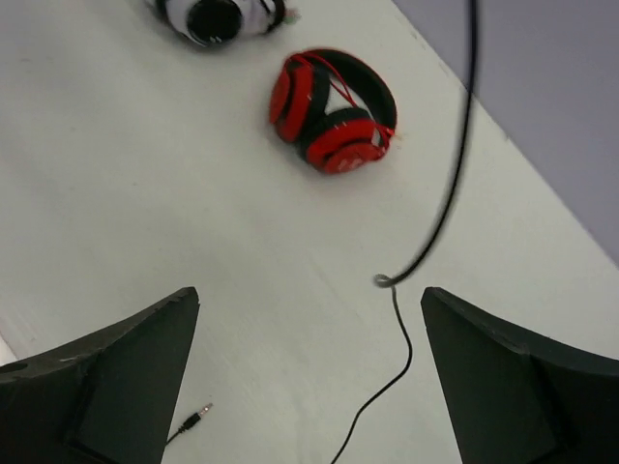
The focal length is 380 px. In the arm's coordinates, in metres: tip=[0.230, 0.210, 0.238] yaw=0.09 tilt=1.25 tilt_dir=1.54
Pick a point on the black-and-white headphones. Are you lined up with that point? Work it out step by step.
Black-and-white headphones: at (211, 23)
Spot straight below the gripper: (227, 351)
Offset right in the image ≈ -0.054 m
Offset up in the image ≈ 0.357 m
Image right, in the arm's axes = (cos(yaw), sin(yaw)) = (cos(0.09), sin(0.09)) = (0.996, 0.090)
Image up, in the arm's axes = (-sin(yaw), cos(yaw)) = (-0.090, 0.996)
Move = offset right × image right + offset up × image up = -0.054 × (0.996, 0.090) + 0.357 × (-0.090, 0.996) = (-0.086, 0.351) m
New position = tip + move = (0.230, 0.210) + (-0.086, 0.351) = (0.144, 0.561) m
Length of the move = √((-0.086)² + 0.351²) = 0.361 m
Lined up (within 0.02 m)? 0.361 ≥ 0.02, so no
